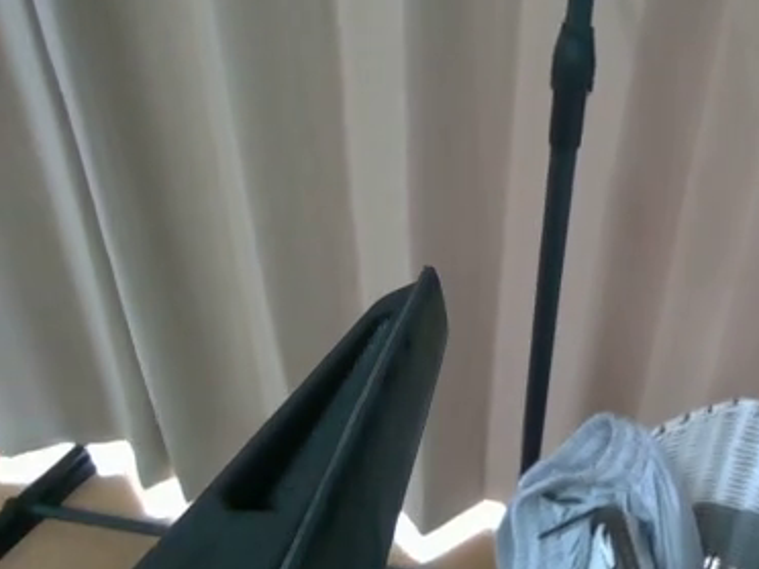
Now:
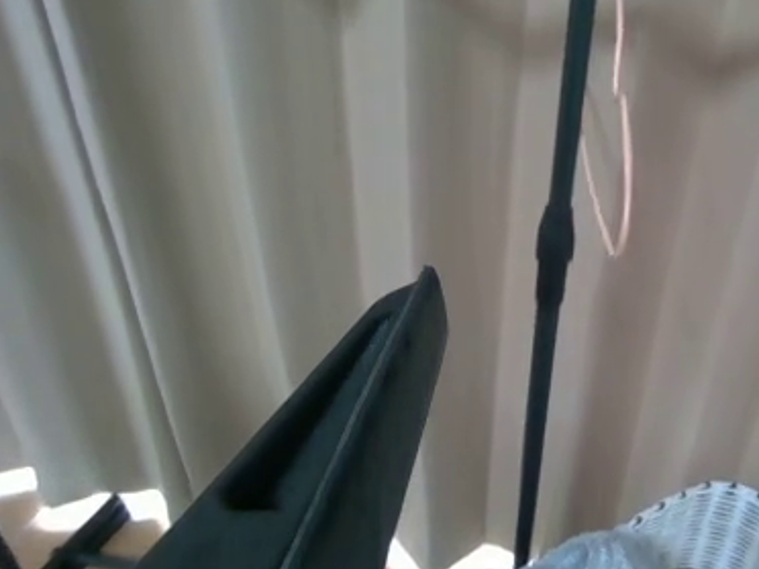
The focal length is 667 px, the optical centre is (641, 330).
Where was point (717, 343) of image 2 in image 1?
[742, 251]
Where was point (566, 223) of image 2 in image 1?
[586, 39]
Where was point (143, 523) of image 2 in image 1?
[110, 478]
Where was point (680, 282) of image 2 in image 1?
[703, 176]
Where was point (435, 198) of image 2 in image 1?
[433, 78]
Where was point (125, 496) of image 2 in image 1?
[90, 447]
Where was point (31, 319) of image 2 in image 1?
out of view
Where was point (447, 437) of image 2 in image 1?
[444, 372]
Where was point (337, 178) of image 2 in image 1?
[324, 51]
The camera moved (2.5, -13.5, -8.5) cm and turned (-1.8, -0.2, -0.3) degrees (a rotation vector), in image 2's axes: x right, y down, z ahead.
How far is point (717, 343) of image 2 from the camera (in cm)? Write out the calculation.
Match in image 1: (742, 251)
Lens distortion: small
Without the rotation = (742, 251) rotated by (1.8, 0.2, 0.3) degrees = (745, 230)
Shift in y = 230 - 343 = -113 px
Pixels from centre = 230 - 330 = -100 px
Depth = (focal length * move down - pixels from centre * move ahead) / shift = (667 * (-13.5) - (-100) * (-8.5)) / (-113) = (-9004.5 - 850) / (-113) = -9854.5 / (-113) = 87.2 cm
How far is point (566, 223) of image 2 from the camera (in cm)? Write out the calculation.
Match in image 1: (586, 39)
Lens distortion: small
Without the rotation = (586, 39) rotated by (1.8, 0.2, 0.3) degrees = (589, 14)
Shift in y = 14 - 223 = -209 px
Pixels from centre = 14 - 330 = -316 px
Depth = (focal length * move down - pixels from centre * move ahead) / shift = (667 * (-13.5) - (-316) * (-8.5)) / (-209) = (-9004.5 - 2686) / (-209) = -11690.5 / (-209) = 55.9 cm
